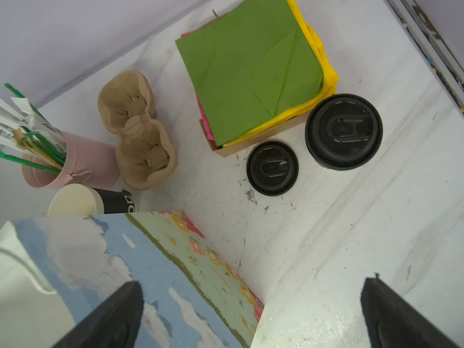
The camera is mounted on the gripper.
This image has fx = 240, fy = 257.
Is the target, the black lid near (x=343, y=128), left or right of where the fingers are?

I'd say right.

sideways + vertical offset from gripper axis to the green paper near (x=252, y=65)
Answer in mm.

The gripper should go 9 mm right and 40 mm up.

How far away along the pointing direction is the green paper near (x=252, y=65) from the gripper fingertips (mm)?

Something like 357 mm.

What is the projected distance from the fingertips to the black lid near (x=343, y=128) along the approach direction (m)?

Close to 0.201 m.

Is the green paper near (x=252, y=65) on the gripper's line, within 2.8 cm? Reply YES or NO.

NO

